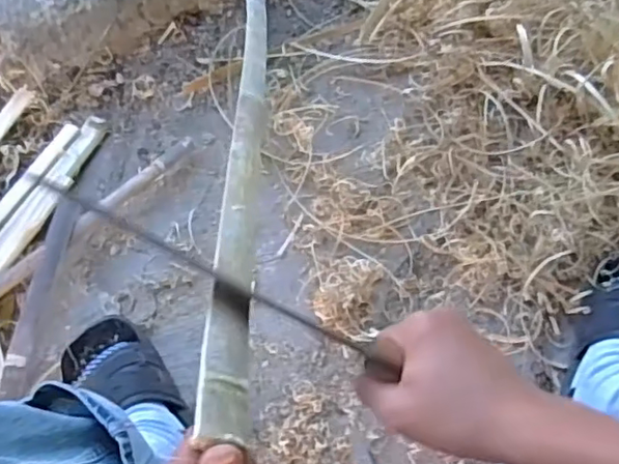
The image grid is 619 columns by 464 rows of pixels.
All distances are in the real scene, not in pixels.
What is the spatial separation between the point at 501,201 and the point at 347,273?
21.6 centimetres

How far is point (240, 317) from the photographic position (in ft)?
1.251

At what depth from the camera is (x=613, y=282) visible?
0.718 m

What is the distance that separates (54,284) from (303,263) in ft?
1.040

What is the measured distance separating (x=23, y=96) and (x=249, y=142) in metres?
0.528

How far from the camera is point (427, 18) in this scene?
0.914 m

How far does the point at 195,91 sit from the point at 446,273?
449 mm

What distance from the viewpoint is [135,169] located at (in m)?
0.901

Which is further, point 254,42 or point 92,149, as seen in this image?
point 92,149

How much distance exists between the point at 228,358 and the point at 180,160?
1.927ft

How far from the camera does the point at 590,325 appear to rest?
0.726 metres

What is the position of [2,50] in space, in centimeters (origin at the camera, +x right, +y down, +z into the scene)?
(-44.3, -26.3, 91.7)

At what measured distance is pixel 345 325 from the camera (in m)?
0.790

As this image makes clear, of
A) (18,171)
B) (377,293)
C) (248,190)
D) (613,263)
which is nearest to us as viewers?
(248,190)

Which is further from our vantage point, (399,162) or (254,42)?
(399,162)

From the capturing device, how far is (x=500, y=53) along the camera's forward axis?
0.859 m

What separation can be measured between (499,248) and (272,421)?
34.9cm

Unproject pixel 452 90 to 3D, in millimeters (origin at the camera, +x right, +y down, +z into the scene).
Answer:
(201, -199, 883)

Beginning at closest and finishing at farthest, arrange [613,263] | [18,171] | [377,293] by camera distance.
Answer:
1. [613,263]
2. [377,293]
3. [18,171]

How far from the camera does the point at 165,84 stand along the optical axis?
93.9 centimetres

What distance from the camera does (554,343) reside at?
0.768 metres

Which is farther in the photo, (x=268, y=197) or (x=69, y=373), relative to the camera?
(x=268, y=197)

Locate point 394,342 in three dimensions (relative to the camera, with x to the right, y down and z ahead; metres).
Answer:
(0.052, 0.067, 0.385)
